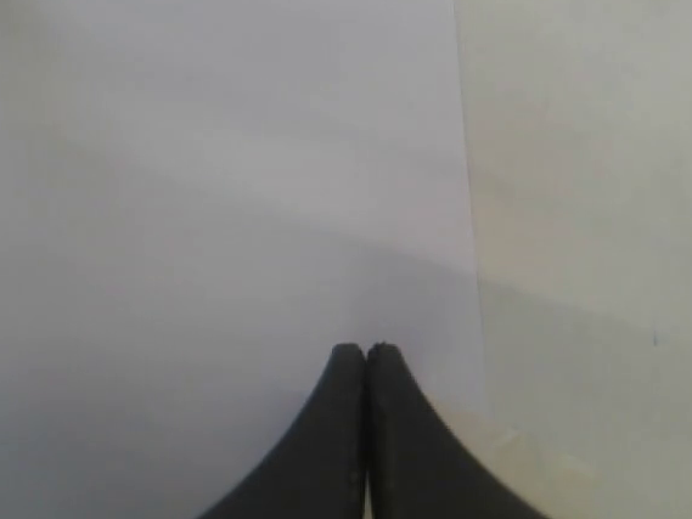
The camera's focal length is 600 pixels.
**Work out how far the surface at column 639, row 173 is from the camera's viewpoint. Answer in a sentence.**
The surface at column 639, row 173 has a depth from the camera of 15.5 centimetres.

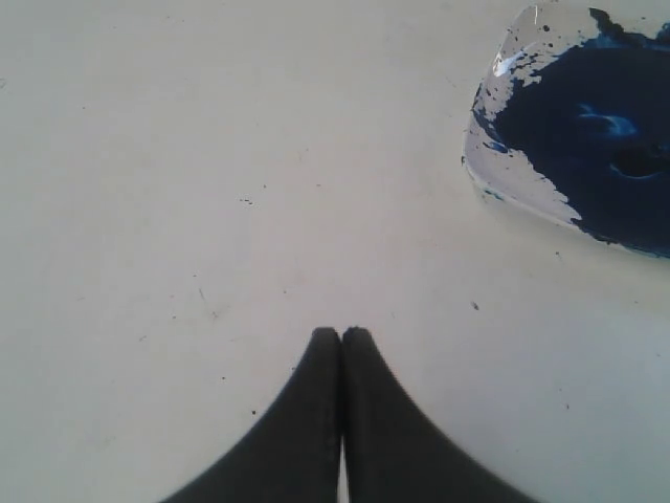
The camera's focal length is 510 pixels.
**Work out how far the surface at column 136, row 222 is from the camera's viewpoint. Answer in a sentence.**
The surface at column 136, row 222 has a depth from the camera of 25.5 centimetres.

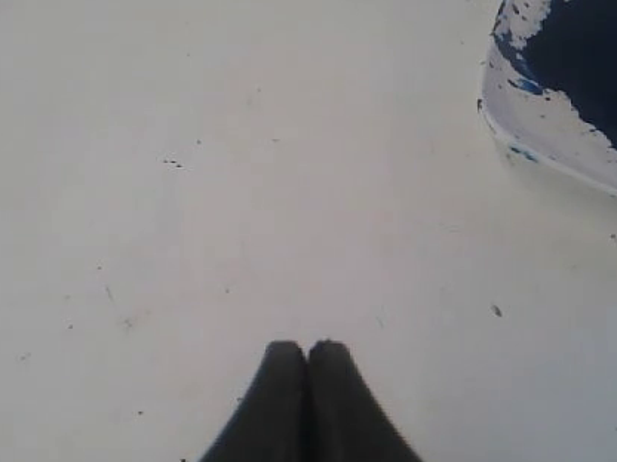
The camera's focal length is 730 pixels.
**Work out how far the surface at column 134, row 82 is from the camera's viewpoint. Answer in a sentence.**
The surface at column 134, row 82 has a depth from the camera of 29.1 centimetres.

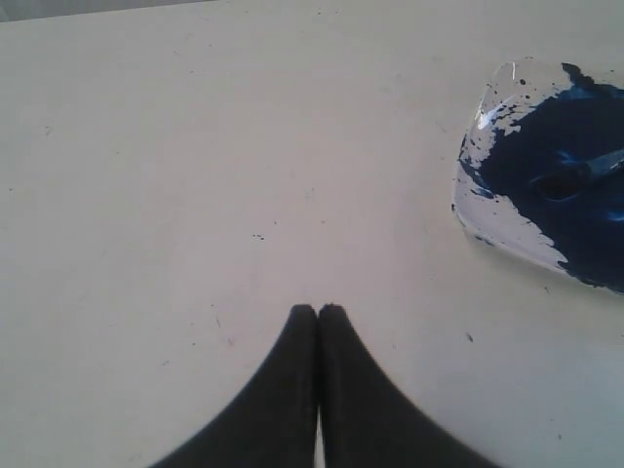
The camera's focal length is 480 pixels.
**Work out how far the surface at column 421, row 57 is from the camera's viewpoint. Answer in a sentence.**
The surface at column 421, row 57 has a depth from the camera of 40.0 centimetres.

